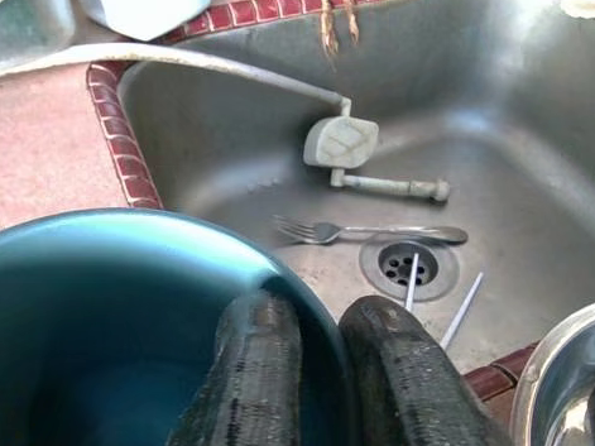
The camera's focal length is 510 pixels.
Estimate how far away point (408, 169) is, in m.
0.51
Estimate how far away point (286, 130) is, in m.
0.47
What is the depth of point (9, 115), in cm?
30.6
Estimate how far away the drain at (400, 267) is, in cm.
43.7
